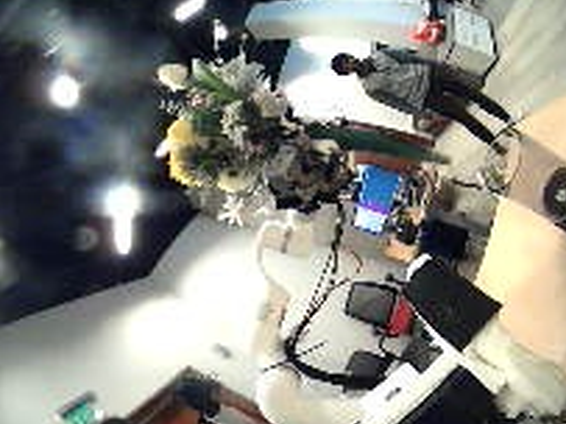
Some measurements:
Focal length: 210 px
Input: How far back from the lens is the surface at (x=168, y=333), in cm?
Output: 163.3 centimeters
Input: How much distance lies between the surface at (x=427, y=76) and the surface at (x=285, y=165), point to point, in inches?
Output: 69.6 inches
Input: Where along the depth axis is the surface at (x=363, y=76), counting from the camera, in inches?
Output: 61.0 inches
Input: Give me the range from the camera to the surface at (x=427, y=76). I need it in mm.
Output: 1245 millimeters
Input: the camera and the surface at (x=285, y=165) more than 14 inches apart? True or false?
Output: False
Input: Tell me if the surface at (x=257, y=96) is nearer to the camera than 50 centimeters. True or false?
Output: True
